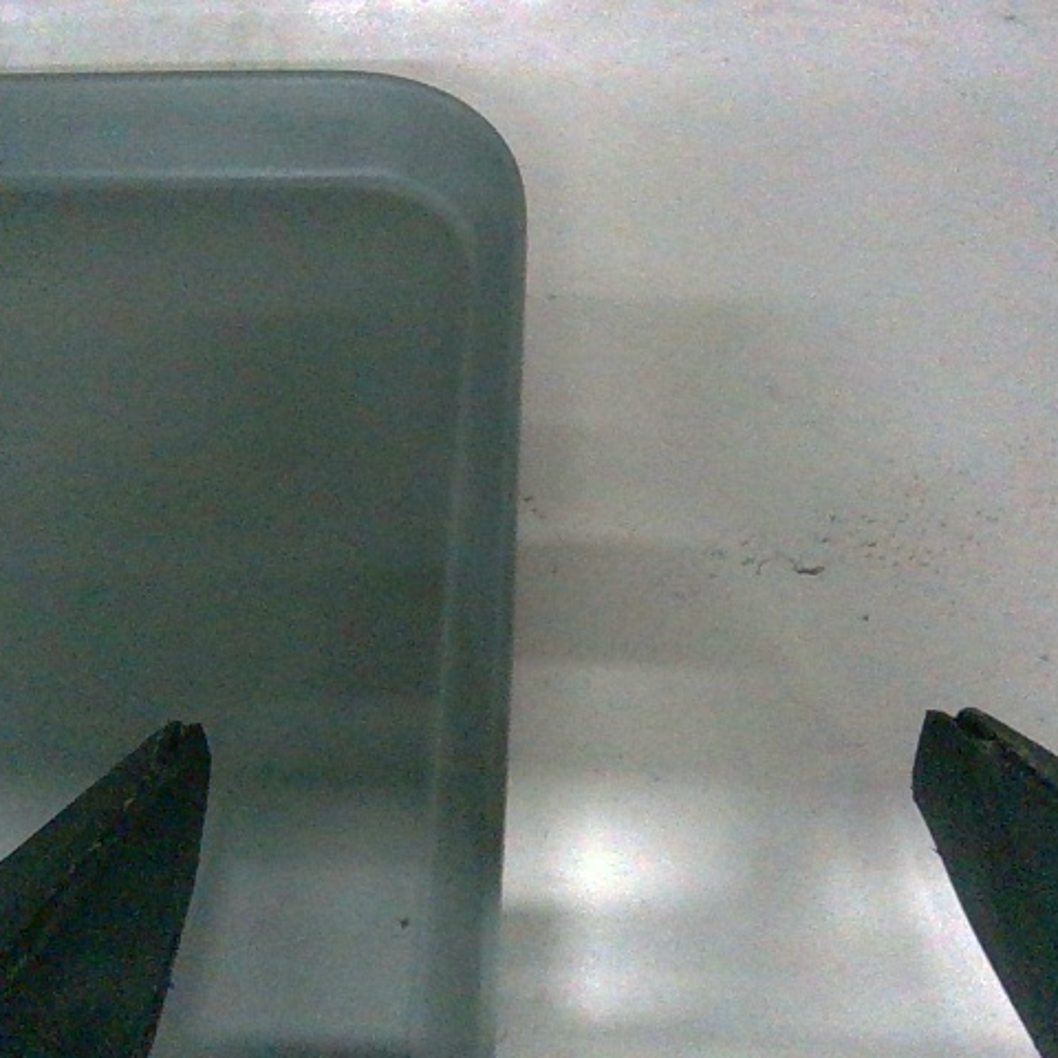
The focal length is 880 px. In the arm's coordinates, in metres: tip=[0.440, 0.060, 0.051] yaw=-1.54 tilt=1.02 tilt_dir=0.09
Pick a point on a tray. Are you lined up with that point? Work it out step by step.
Tray: pixel (113, 441)
Going straight down, the gripper lands at: (561, 778)
Offset right in the picture ≈ -0.072 m
Offset up in the picture ≈ 0.055 m
Picture right, in the arm's axes = (cos(yaw), sin(yaw)) = (cos(-1.54), sin(-1.54)) = (0.031, -1.000)
Picture up, in the arm's axes = (-sin(yaw), cos(yaw)) = (1.000, 0.031)
Move = offset right × picture right + offset up × picture up = -0.072 × (0.031, -1.000) + 0.055 × (1.000, 0.031) = (0.053, 0.074) m
Target = tip + move = (0.440, 0.060) + (0.053, 0.074) = (0.493, 0.134) m
Length of the move = √(0.053² + 0.074²) = 0.091 m
Lined up (within 0.02 m)? 0.091 ≥ 0.02, so no
